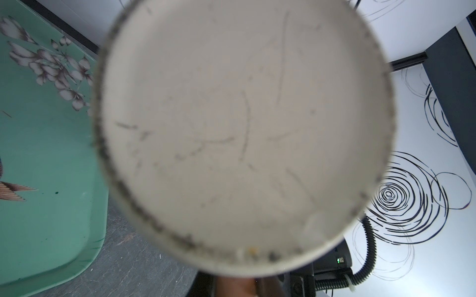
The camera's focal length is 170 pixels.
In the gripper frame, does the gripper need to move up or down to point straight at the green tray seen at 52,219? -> down
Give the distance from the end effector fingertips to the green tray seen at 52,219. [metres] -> 0.247 metres
